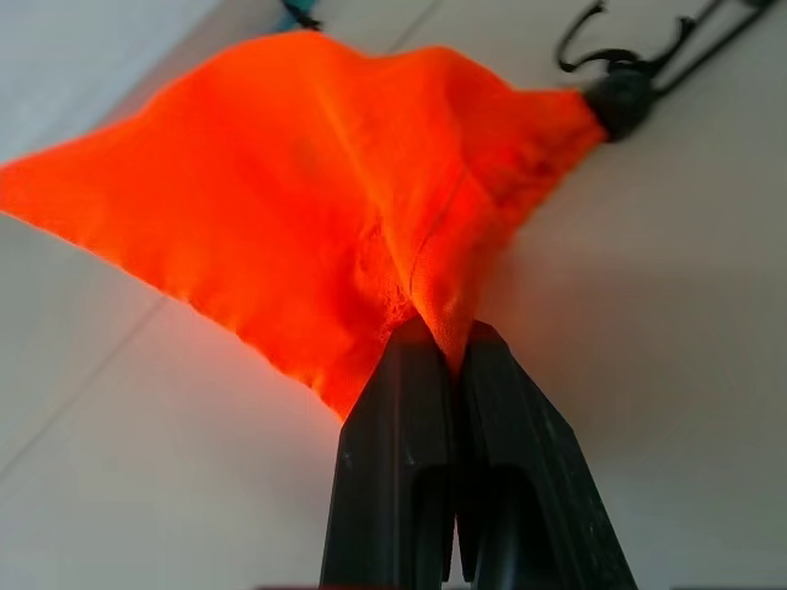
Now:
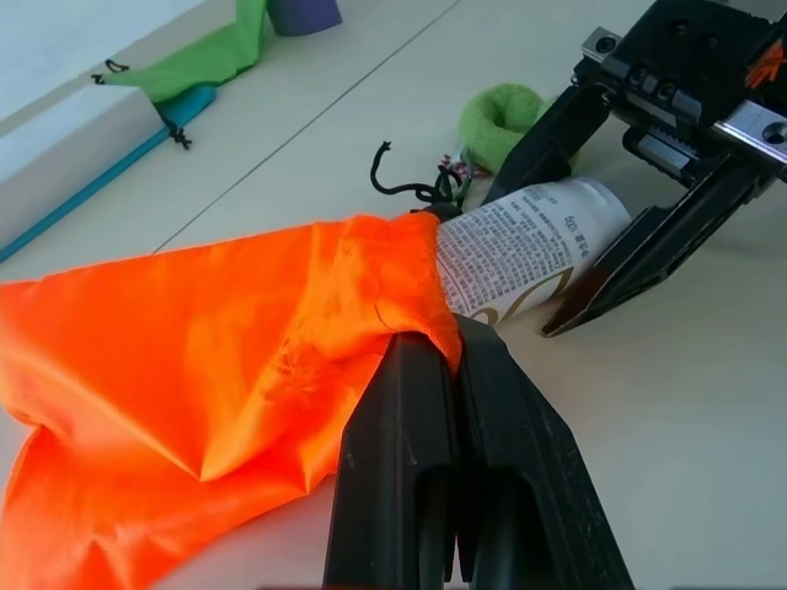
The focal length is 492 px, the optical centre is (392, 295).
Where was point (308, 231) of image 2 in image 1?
moved
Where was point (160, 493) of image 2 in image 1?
hidden
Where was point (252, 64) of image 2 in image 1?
out of view
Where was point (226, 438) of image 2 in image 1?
hidden
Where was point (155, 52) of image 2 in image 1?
out of view
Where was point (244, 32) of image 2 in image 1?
out of view
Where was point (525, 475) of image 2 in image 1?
on the gripper
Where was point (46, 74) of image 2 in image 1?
out of view
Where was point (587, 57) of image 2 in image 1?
out of view
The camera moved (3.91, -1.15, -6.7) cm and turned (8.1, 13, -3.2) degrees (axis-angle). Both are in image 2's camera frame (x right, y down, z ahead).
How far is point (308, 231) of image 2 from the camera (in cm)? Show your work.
Match in image 1: it moved, so can't triangulate
Depth ≈ 16.4 cm
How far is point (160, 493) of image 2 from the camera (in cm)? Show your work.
Match in image 1: hidden, so can't triangulate
Depth ≈ 15.3 cm
